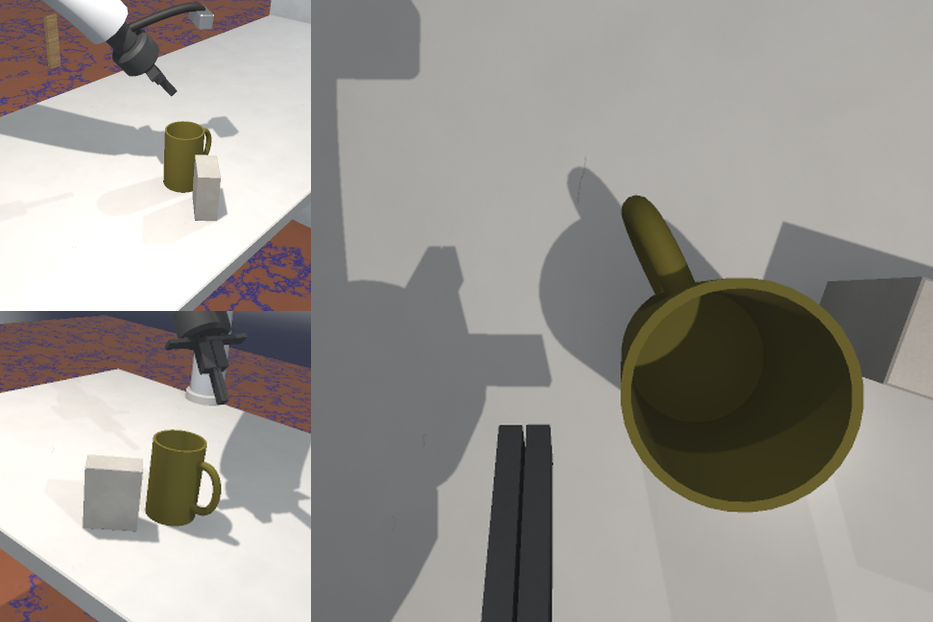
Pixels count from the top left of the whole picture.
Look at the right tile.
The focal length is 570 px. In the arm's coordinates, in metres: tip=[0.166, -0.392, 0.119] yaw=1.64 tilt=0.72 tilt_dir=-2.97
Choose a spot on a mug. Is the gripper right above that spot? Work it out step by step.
Mug: pixel (732, 381)
Where the gripper would land if lowered straight down: (578, 360)
Offset right in the image ~ 0.069 m
Offset up in the image ~ -0.010 m
Image right, in the arm's axes = (cos(yaw), sin(yaw)) = (cos(1.64), sin(1.64)) = (-0.069, 0.998)
Image up, in the arm's axes = (-sin(yaw), cos(yaw)) = (-0.998, -0.069)
Move = offset right * image right + offset up * image up = 0.069 * (-0.069, 0.998) + (-0.010) * (-0.998, -0.069) = (0.005, 0.070) m
Goal = tip + move = (0.166, -0.392) + (0.005, 0.070) = (0.171, -0.322) m
Length of the move = sqrt(0.005**2 + 0.070**2) = 0.070 m
Lined up (within 0.02 m)? 0.070 >= 0.02, so no
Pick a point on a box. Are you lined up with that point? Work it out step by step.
Box: pixel (907, 333)
Where the gripper would land if lowered straight down: (578, 360)
Offset right in the image ~ 0.106 m
Offset up in the image ~ 0.017 m
Image right, in the arm's axes = (cos(yaw), sin(yaw)) = (cos(1.64), sin(1.64)) = (-0.069, 0.998)
Image up, in the arm's axes = (-sin(yaw), cos(yaw)) = (-0.998, -0.069)
Move = offset right * image right + offset up * image up = 0.106 * (-0.069, 0.998) + 0.017 * (-0.998, -0.069) = (-0.024, 0.105) m
Goal = tip + move = (0.166, -0.392) + (-0.024, 0.105) = (0.142, -0.287) m
Length of the move = sqrt((-0.024)**2 + 0.105**2) = 0.108 m
Lined up (within 0.02 m)? 0.108 >= 0.02, so no
